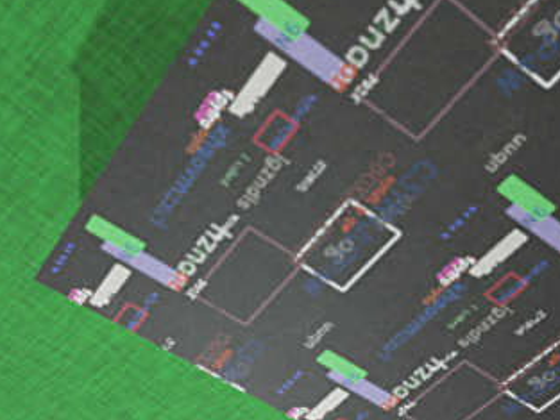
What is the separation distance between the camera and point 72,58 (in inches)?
6.46

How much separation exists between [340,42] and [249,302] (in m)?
0.07

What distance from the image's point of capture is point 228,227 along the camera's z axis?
0.16 m

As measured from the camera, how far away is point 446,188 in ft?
0.47

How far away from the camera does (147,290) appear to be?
0.17m

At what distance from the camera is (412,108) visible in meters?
0.13

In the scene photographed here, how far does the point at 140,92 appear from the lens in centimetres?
16.7

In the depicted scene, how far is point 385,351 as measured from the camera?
0.565 ft

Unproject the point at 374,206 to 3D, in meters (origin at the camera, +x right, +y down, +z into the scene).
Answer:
(0.022, -0.001, 0.148)

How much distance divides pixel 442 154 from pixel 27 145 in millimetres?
112

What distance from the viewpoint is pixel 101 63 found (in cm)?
16.4

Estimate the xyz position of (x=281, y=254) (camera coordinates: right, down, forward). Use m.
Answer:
(0.001, 0.011, 0.159)
